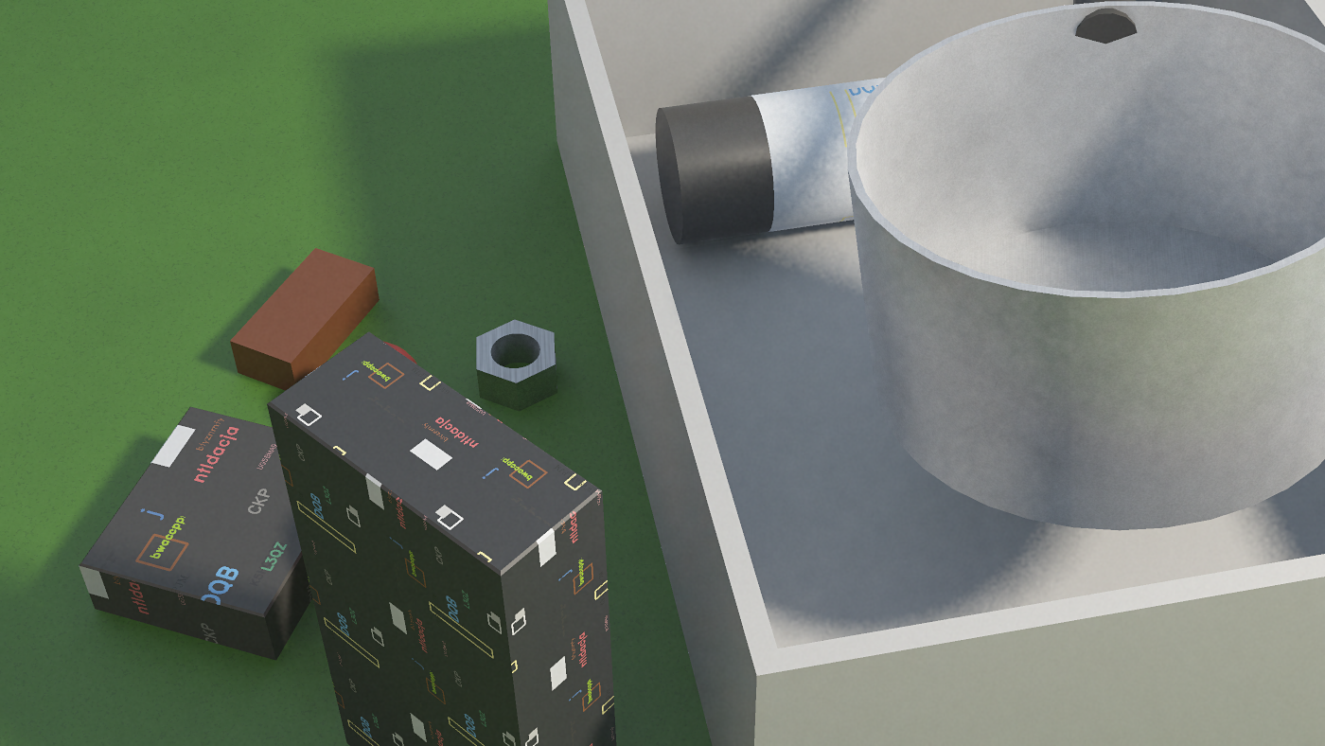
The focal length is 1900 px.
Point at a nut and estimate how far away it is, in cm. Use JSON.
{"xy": [511, 350], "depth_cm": 79.4}
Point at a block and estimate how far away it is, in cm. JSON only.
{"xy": [305, 319], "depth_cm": 79.2}
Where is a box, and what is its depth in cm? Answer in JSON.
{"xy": [445, 562], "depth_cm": 52.0}
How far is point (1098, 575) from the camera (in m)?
0.713
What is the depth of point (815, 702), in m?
0.557
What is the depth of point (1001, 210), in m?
0.715
